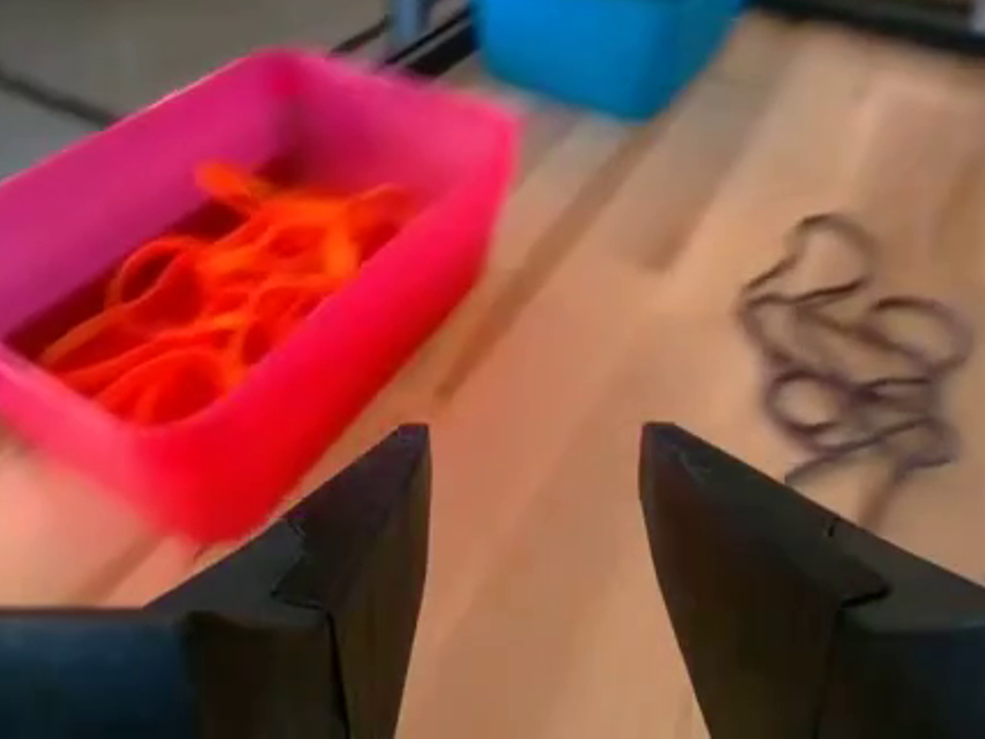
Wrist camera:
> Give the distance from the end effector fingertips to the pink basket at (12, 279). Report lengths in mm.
221 mm
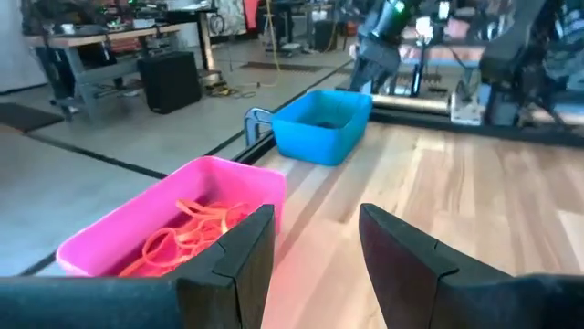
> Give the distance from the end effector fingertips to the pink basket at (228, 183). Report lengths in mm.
271 mm
